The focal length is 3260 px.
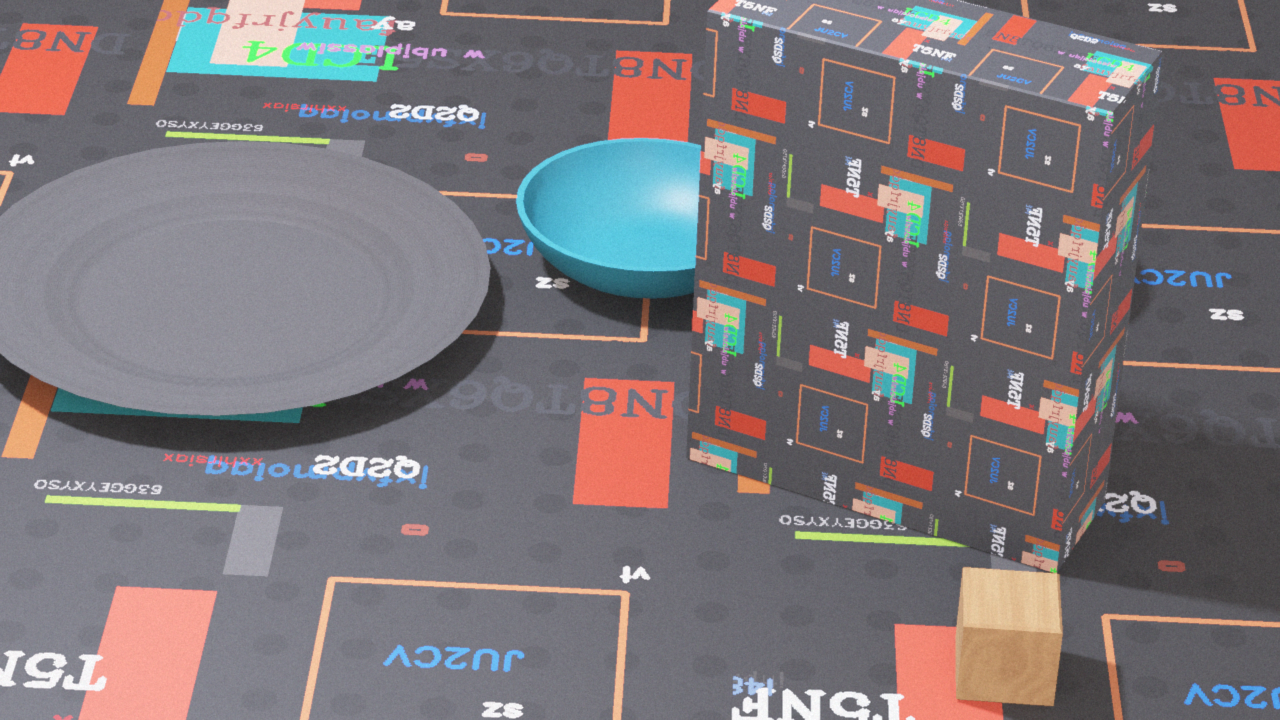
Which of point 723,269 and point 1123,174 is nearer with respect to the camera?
point 1123,174

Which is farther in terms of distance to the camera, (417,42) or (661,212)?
(417,42)

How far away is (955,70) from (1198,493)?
0.239 m

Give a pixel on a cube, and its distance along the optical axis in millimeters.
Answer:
(1008,636), 1192 millimeters

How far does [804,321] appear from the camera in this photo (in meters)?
1.274

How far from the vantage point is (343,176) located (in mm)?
1492

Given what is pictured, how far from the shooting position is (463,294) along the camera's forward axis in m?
1.408

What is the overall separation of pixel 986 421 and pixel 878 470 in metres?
0.057

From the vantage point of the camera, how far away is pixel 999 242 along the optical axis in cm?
121.4

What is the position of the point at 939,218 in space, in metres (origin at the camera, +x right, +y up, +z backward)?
(0.112, 0.053, -1.221)

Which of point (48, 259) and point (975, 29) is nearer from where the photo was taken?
point (975, 29)

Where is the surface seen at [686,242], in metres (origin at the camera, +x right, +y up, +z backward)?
(0.021, 0.053, -1.473)

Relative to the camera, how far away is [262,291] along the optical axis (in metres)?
1.427

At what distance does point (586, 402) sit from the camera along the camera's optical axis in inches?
53.89

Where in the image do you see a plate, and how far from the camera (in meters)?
(234, 278), 1.435 meters

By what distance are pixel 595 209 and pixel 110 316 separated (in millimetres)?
228

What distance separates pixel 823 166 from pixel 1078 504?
171 mm

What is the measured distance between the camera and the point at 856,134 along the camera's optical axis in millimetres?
1220

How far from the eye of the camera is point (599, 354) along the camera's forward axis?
140.0 centimetres
